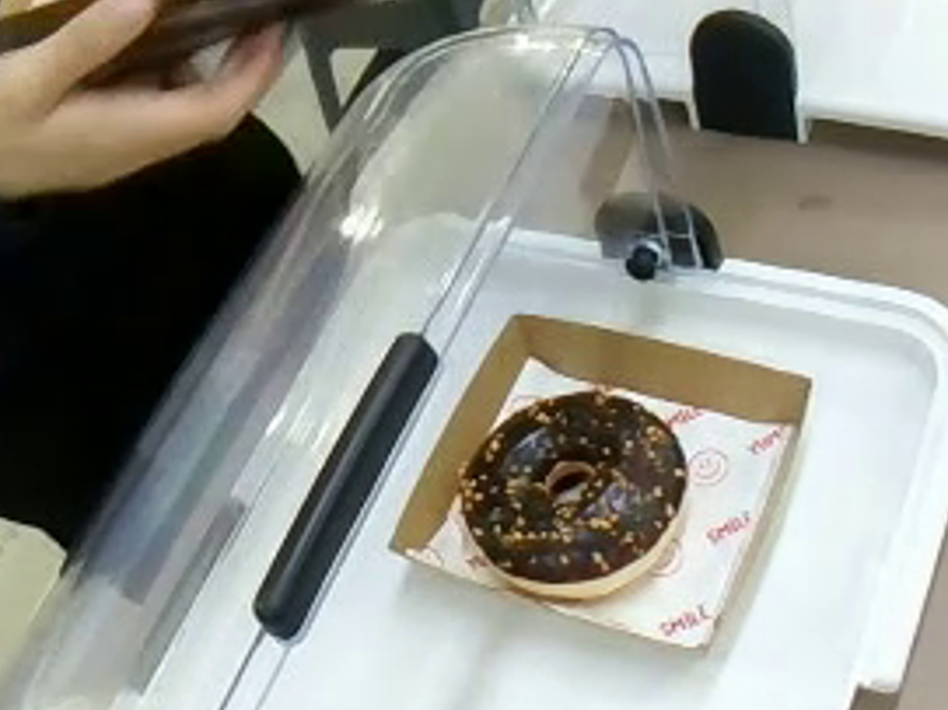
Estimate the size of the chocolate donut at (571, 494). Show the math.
Real span ≈ 9.2 cm
Edge pixels: (460, 494), (683, 494)
Span in the image = 683 - 460 = 223 px
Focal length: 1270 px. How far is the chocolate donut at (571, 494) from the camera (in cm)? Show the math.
Distance from the camera = focal length * real span / span in the image = 1270 * 9.2 / 223 = 52.4 cm
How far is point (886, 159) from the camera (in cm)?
61.0
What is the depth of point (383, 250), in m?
0.40
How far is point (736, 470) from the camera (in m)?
0.52
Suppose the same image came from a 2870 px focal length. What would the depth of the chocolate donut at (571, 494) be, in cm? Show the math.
Distance from the camera = focal length * real span / span in the image = 2870 * 9.2 / 223 = 118.4 cm
